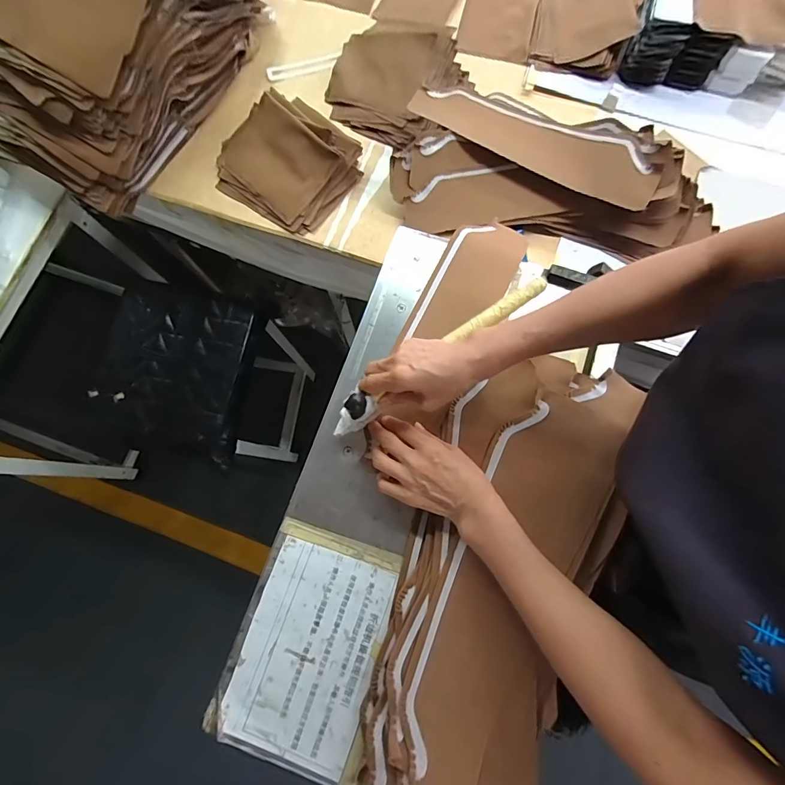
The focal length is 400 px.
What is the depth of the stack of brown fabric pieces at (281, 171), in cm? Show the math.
Edges: (236, 129), (339, 204)
Physical size: about 21.6 cm
Apparent size = sqrt((339 - 236)^2 + (204 - 129)^2) = 127 px
Depth = focal length * physical size / apparent size = 400 * 21.6 / 127 = 68.0 cm
